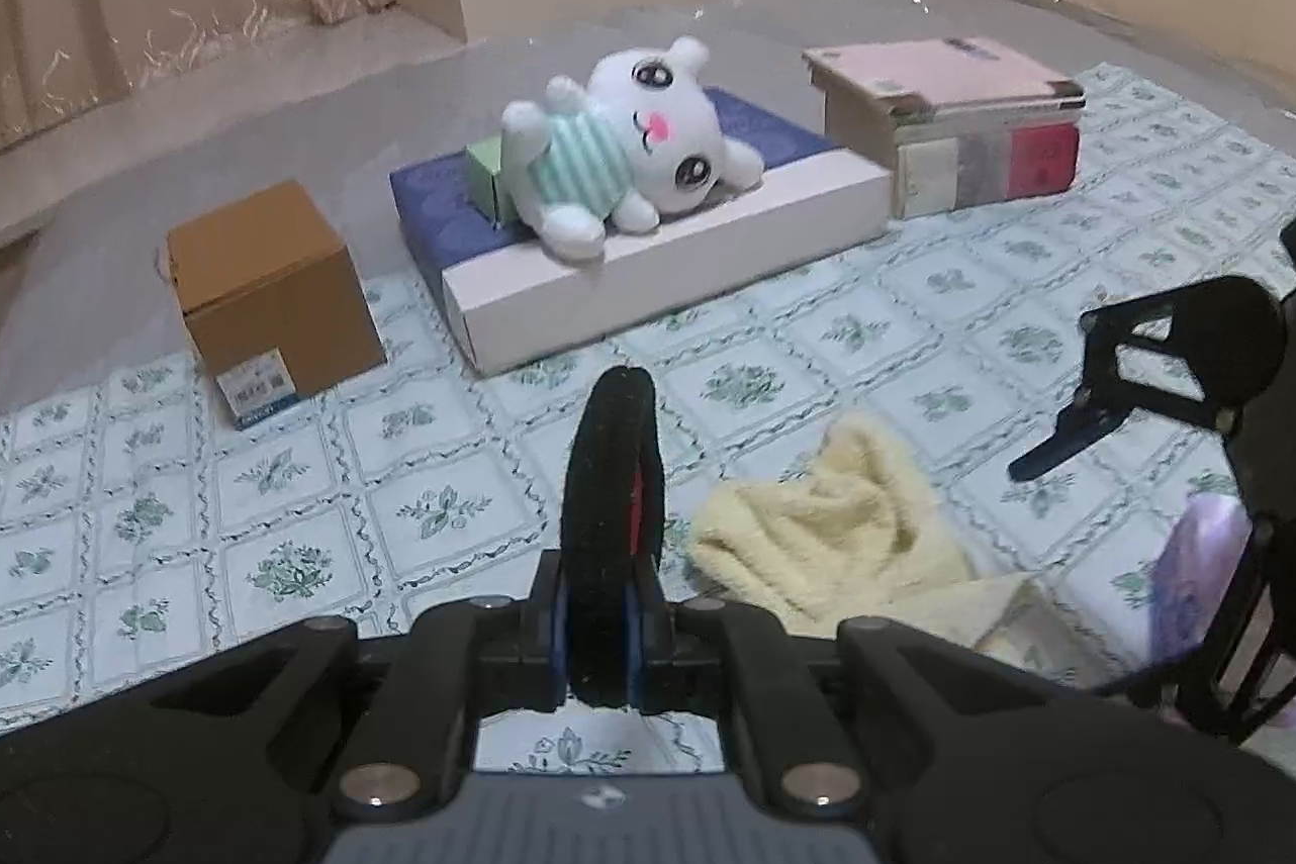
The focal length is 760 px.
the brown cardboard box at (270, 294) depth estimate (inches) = 18
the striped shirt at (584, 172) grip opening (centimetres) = 6
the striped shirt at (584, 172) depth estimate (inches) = 19
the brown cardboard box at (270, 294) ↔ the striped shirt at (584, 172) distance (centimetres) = 22
